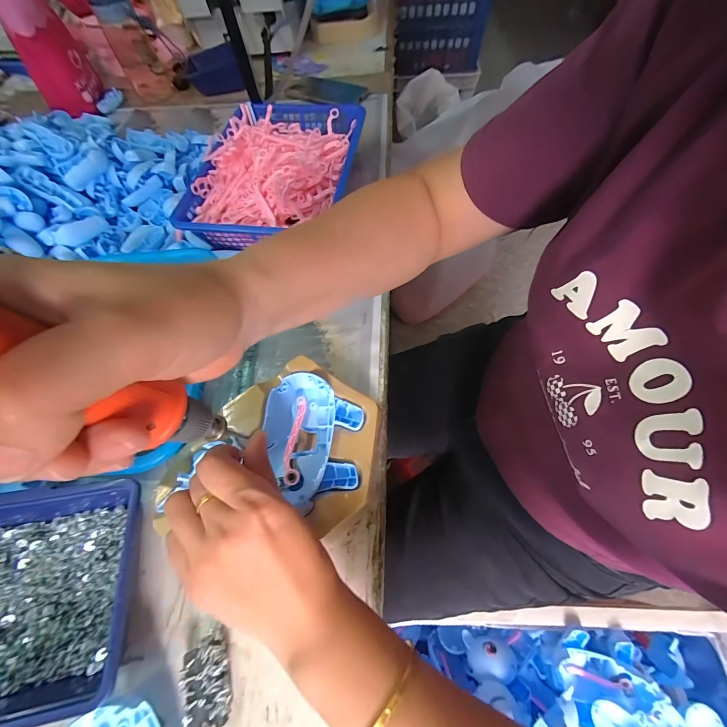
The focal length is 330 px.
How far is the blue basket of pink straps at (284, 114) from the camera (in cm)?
48.4
